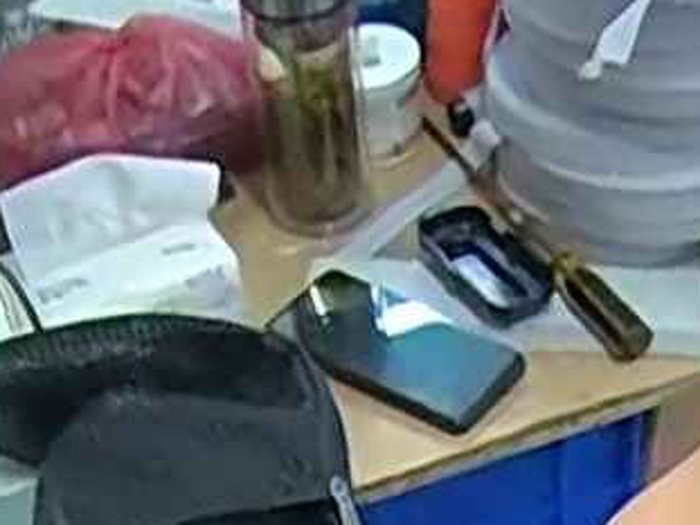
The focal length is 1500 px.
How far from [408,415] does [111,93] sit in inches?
14.05

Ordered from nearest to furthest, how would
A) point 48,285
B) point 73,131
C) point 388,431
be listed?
1. point 388,431
2. point 48,285
3. point 73,131

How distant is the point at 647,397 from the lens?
36.62 inches

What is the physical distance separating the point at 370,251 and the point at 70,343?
1.702ft

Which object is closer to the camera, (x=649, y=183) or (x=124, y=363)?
(x=124, y=363)

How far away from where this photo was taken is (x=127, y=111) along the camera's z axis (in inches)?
41.74

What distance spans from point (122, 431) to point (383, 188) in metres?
0.608

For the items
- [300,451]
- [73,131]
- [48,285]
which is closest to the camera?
[300,451]

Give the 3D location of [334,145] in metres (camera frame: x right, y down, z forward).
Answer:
(-0.011, -0.083, 1.065)

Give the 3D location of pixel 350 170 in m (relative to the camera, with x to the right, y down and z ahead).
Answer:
(0.000, -0.067, 1.095)

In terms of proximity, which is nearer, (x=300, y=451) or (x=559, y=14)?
(x=300, y=451)

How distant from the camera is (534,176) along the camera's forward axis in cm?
101.5

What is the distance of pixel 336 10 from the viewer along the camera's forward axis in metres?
1.006

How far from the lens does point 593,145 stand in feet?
3.281

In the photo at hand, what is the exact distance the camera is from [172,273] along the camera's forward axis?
0.957 metres

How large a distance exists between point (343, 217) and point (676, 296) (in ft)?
0.824

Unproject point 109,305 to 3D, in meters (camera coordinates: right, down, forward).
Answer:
(-0.157, 0.028, 0.976)

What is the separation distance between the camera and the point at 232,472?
497 mm

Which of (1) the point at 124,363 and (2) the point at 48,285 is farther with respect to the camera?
(2) the point at 48,285

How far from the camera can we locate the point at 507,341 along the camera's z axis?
956mm

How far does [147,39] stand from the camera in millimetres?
1095

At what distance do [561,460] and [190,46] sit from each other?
0.405 m

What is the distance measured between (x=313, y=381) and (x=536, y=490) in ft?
1.633
